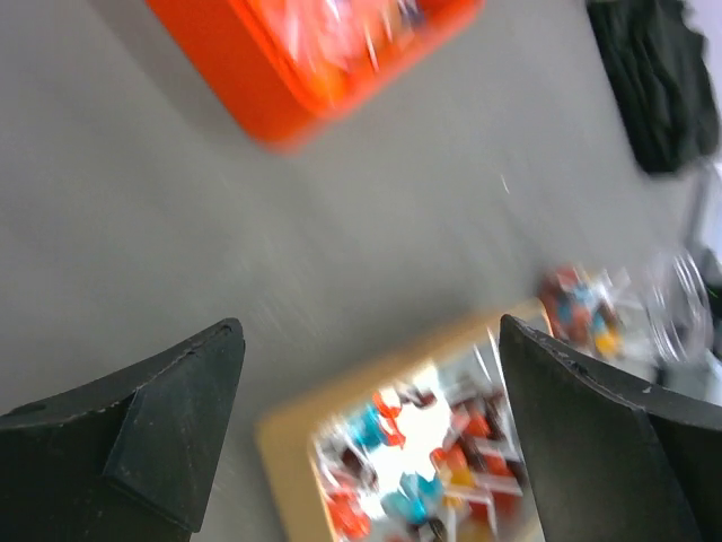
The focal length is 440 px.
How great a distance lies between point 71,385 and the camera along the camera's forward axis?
0.17 meters

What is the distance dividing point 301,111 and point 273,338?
0.11 m

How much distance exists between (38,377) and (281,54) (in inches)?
6.31

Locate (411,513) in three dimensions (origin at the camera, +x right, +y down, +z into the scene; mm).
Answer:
(26, 141, 256)

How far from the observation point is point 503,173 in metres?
0.37

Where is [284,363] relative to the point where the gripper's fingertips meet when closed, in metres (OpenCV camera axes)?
(-0.043, 0.028, 0.078)

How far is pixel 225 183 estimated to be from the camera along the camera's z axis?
0.22 meters

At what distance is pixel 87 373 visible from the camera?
174 mm

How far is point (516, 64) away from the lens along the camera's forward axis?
0.41 metres

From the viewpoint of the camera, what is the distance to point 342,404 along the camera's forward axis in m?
0.20

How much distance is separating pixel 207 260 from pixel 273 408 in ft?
0.26

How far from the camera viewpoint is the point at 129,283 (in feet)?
0.62

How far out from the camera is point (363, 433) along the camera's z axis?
240 mm

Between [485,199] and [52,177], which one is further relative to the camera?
[485,199]

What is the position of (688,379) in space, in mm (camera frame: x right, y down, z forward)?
(380, 128, 515)

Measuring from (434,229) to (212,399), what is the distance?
22.0cm

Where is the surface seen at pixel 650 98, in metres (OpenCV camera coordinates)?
(0.346, -0.211, 0.531)

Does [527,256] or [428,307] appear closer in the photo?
[428,307]

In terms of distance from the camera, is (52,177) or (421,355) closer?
(52,177)

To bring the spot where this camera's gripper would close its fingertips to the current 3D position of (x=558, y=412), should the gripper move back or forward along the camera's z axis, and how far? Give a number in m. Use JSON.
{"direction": "back", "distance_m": 0.049}

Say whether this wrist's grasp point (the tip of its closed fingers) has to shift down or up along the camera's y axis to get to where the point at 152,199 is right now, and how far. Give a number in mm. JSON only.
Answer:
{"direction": "up", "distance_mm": 52}

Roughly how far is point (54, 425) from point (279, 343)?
165 mm

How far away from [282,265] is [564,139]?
0.35m

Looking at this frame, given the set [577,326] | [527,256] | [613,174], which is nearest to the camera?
[577,326]

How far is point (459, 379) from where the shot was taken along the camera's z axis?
0.985 feet

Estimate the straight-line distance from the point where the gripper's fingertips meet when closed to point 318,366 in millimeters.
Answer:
99

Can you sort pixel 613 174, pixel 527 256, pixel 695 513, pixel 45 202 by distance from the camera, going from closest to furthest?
pixel 695 513 → pixel 45 202 → pixel 527 256 → pixel 613 174
